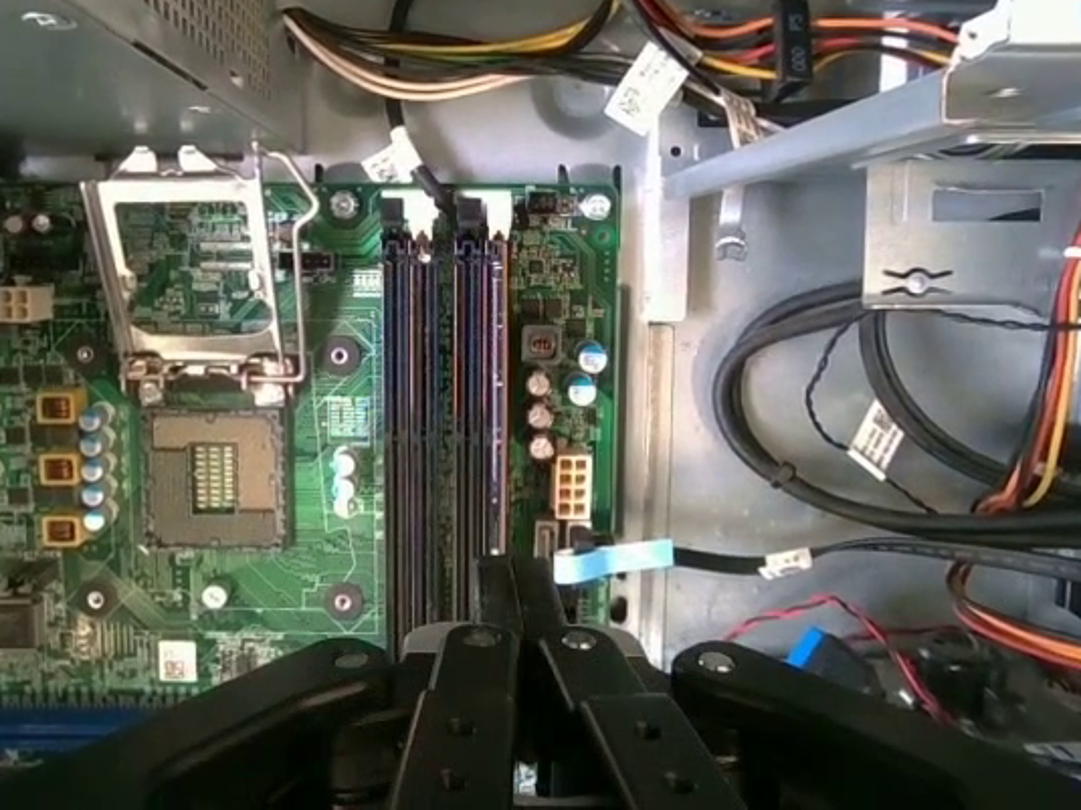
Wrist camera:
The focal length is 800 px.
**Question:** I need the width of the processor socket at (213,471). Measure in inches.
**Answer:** 1.6

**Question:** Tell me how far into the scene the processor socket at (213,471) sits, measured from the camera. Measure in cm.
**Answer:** 23.5

